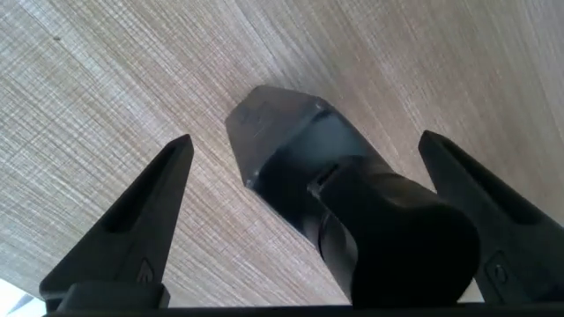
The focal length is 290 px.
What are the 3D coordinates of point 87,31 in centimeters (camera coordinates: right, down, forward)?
(-10.0, -6.5, 14.6)

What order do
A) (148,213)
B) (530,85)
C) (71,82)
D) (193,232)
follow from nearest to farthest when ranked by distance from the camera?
(148,213), (71,82), (193,232), (530,85)

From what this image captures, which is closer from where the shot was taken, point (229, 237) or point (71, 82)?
point (71, 82)

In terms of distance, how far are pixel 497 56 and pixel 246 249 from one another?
239 millimetres

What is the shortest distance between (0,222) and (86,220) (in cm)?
4.2

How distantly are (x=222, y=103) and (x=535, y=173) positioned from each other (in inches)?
11.45

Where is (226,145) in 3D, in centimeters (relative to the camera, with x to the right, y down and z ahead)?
(-3.5, -0.7, 18.2)

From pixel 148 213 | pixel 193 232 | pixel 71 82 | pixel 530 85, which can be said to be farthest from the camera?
pixel 530 85

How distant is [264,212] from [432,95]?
5.91 inches

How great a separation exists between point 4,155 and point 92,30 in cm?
8.2

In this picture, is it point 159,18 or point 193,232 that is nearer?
point 159,18

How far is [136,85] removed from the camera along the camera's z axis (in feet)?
0.522

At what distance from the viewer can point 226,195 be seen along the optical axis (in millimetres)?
191

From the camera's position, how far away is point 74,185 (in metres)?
0.165

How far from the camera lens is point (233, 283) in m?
0.212

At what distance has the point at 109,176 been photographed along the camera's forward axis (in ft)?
0.554

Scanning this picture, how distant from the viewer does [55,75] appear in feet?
0.486

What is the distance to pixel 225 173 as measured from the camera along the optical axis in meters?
0.187

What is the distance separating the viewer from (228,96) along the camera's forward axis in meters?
0.174

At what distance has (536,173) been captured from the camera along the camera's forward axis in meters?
0.267

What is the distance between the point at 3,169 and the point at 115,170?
5.4cm

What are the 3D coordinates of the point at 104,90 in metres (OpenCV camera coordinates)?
(-0.097, -0.036, 0.156)

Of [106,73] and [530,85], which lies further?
[530,85]
